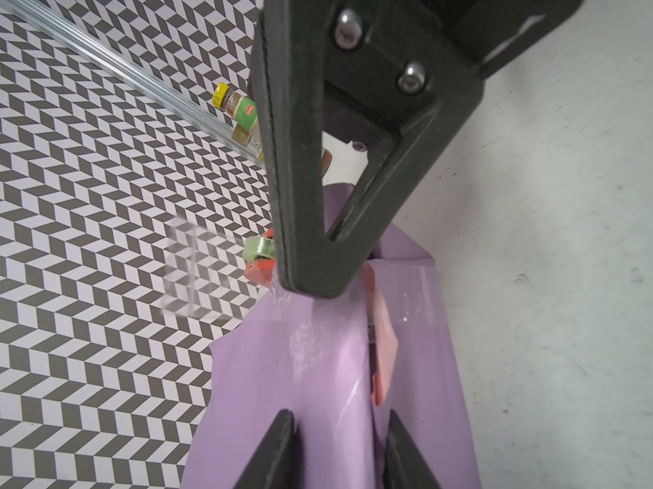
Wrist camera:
**between pixel (170, 423) and pixel (563, 451) which is further from camera
A: pixel (170, 423) B: pixel (563, 451)**
A: pixel (170, 423)

**Give me the direct distance from pixel (553, 282) to pixel (551, 421).
A: 81 mm B: 52 mm C: 127 mm**
B: 52 mm

**in the picture how much farther away pixel (553, 282) is than pixel (624, 386)
A: 88 mm B: 150 mm C: 30 mm D: 52 mm**
C: 30 mm

